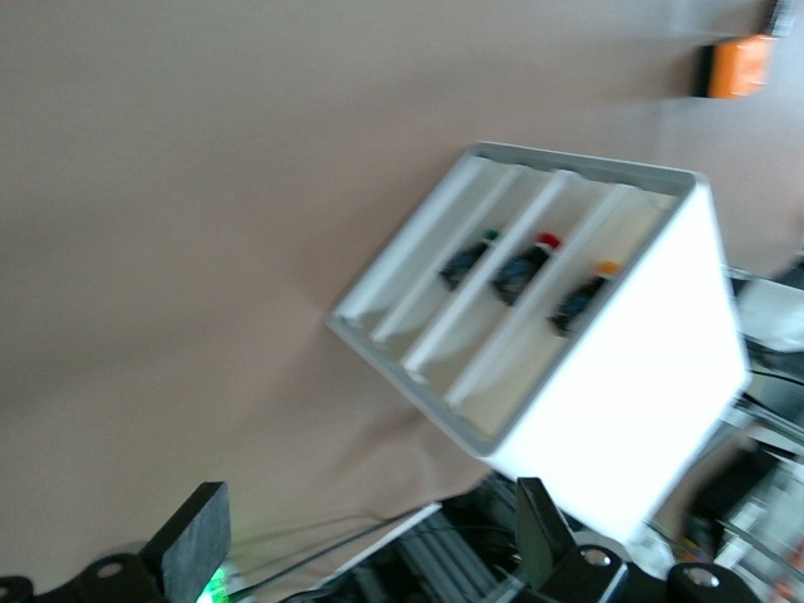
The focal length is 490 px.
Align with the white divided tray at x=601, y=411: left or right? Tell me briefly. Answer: Confirmed: right.
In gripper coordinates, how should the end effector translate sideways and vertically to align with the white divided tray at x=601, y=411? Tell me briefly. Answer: The gripper should go 17.6 cm right and 4.9 cm down.
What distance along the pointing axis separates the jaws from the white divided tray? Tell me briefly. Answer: 24.7 cm.
